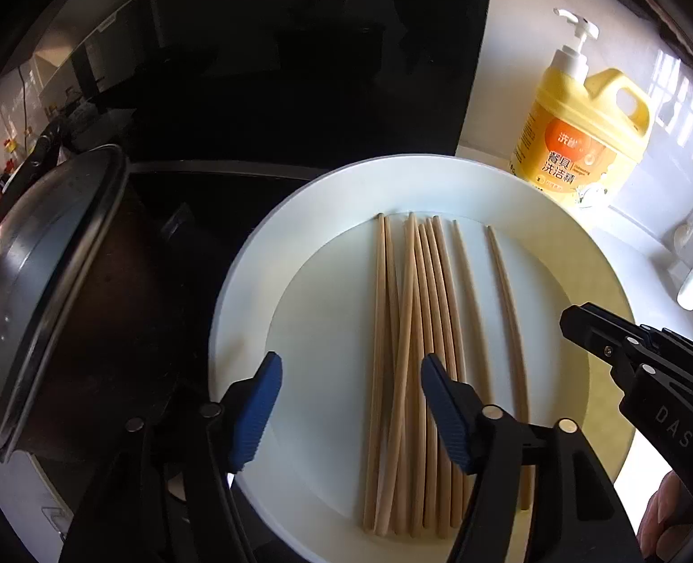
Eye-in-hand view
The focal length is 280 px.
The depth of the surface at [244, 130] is 27 cm.
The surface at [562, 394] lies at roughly 15 cm from the camera.
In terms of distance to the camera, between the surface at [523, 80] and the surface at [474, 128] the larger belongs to the surface at [474, 128].
